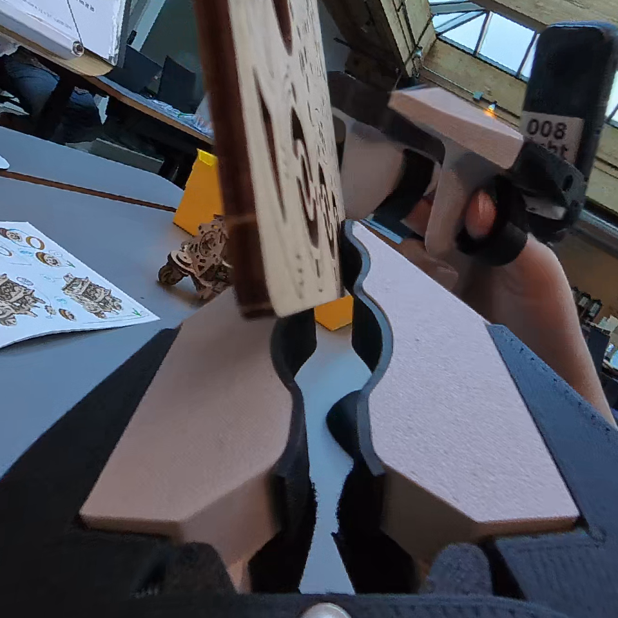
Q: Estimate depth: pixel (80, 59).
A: 50.8 centimeters.
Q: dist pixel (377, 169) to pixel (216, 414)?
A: 19.9 centimeters.
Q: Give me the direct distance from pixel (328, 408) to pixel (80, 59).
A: 41.2 centimeters.
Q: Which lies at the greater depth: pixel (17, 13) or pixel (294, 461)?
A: Pixel (17, 13).
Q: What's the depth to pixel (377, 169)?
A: 25.3 centimeters.
